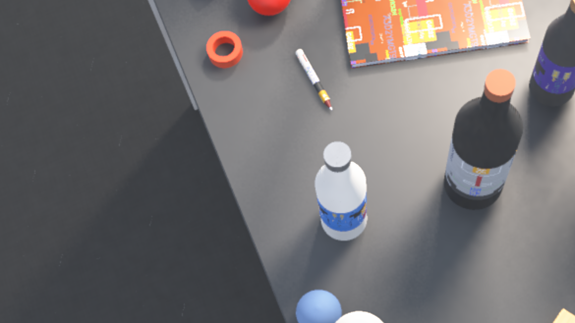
Comparing the book @ <431, 2> and the bottle @ <565, 50>, the smaller distance from the camera belongs to the bottle.
Along the camera's viewing axis, the surface at <439, 182> is 1.3 metres out.
The surface at <86, 197> has a depth from the camera of 2.2 metres.
The surface at <52, 234> lies at roughly 2.2 metres from the camera.
The depth at the surface at <448, 181> is 1.2 metres.
The camera's distance to the surface at <385, 269> comes out to 1.3 metres.
Seen from the camera, the surface at <258, 160> lies at a depth of 1.3 metres.
